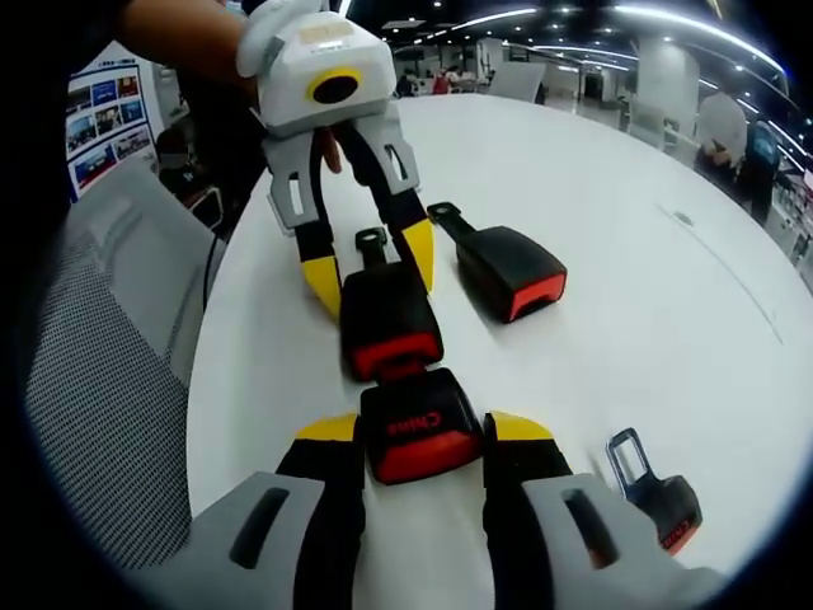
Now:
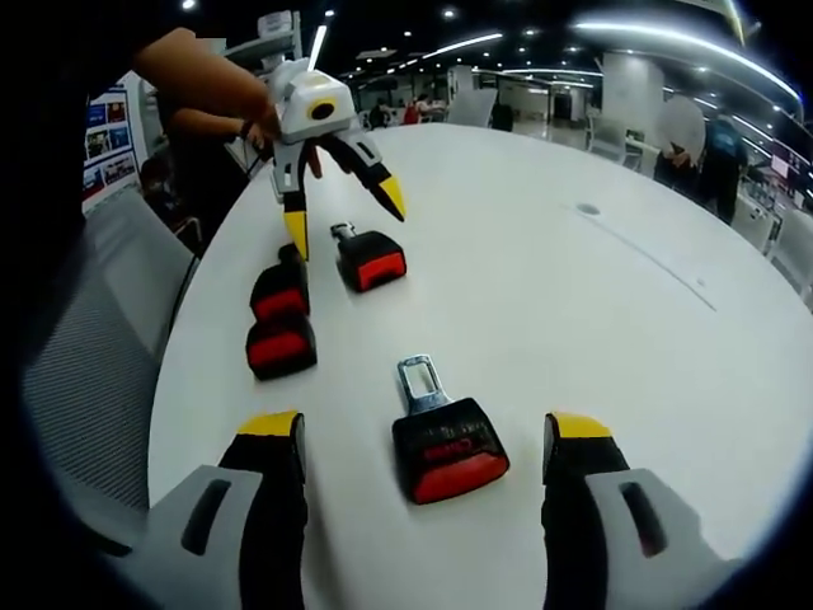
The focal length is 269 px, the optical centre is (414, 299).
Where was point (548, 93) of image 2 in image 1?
[578, 71]
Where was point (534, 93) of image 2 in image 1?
[564, 70]
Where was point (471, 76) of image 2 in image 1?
[502, 50]
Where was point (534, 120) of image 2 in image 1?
[562, 96]
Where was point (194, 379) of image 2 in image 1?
[253, 451]
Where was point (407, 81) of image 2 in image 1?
[434, 52]
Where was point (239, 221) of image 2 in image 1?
hidden
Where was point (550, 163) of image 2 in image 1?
[621, 152]
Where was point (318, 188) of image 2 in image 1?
hidden
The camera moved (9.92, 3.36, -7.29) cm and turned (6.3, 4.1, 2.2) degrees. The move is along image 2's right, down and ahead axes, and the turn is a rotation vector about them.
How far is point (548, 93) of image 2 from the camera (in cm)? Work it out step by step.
In image 1: (578, 71)
Lens distortion: too large to triangulate
Depth by eye ≈ 355.1 cm
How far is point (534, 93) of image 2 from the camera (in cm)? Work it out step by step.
In image 1: (564, 70)
Lens distortion: too large to triangulate
Depth by eye ≈ 372.3 cm
